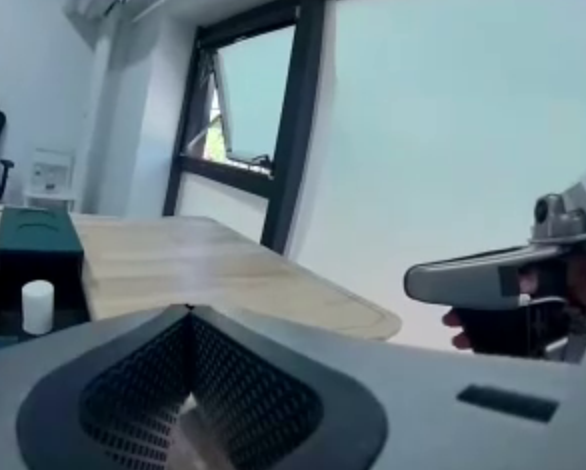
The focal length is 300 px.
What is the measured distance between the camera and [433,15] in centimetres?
89.3

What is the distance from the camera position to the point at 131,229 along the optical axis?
0.794 meters

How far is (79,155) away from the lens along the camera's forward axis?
1.898 meters

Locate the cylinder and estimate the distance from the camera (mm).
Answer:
(37, 303), 286 mm

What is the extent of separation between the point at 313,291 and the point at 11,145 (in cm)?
261.4

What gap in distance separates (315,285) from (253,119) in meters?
1.297

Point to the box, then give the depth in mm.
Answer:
(37, 235), 415 mm

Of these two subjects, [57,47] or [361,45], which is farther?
[57,47]

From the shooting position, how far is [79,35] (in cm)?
177.8

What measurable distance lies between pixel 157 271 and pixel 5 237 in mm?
310

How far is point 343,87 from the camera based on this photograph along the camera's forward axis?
1.149 m

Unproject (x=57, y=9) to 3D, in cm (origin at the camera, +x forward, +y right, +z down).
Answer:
(153.8, -189.9, -187.9)

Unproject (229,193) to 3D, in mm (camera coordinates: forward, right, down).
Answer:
(1576, -332, -218)

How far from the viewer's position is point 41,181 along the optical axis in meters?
1.718

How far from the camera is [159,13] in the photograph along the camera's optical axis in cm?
146.3

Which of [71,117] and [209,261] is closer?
[209,261]

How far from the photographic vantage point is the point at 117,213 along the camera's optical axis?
1836 mm

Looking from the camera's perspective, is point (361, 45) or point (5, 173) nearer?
point (361, 45)

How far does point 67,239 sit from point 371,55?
3.858 ft
